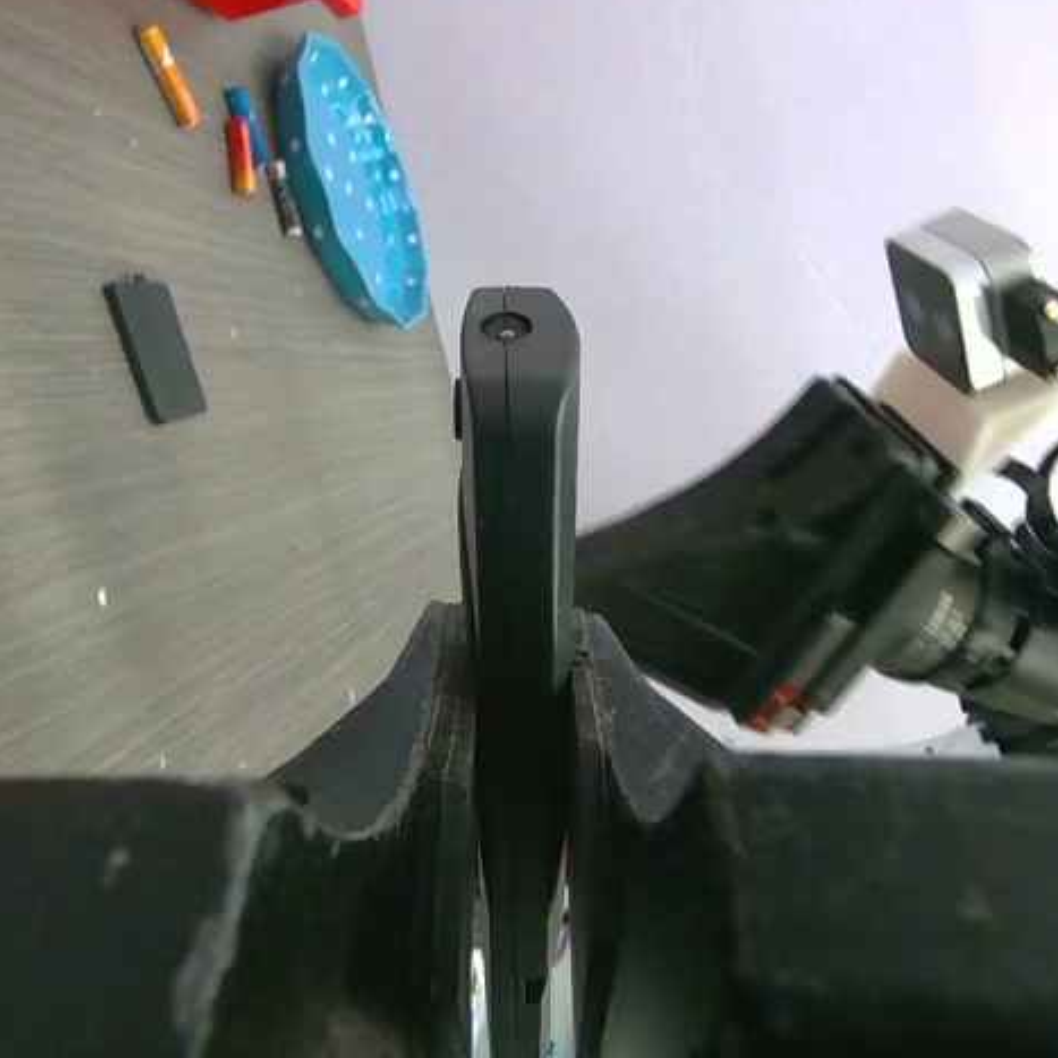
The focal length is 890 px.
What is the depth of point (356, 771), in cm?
7.9
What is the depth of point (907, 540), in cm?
25.3
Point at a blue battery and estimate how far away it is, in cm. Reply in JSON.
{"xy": [239, 100], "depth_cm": 47.4}
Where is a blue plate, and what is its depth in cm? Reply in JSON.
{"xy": [336, 141], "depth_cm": 60.6}
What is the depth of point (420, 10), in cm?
78.8
